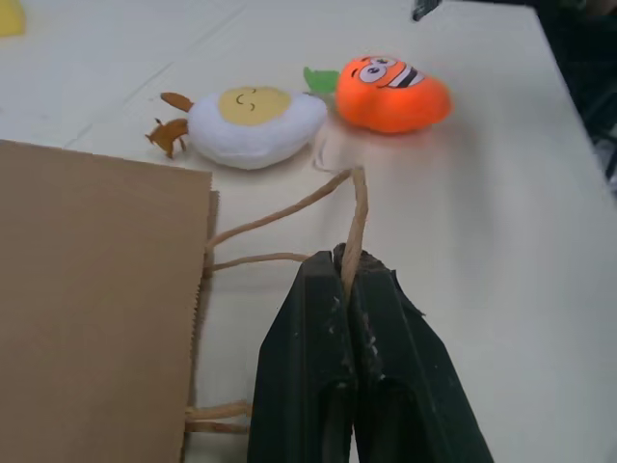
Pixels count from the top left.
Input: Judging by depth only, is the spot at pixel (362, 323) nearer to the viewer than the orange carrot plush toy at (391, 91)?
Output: Yes
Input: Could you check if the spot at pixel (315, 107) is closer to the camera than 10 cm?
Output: No
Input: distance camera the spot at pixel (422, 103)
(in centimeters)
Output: 27.1 cm
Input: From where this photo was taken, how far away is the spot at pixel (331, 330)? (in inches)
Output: 2.5 in
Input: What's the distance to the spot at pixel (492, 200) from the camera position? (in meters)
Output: 0.247 m
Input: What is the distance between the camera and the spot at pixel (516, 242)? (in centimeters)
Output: 22.4 cm
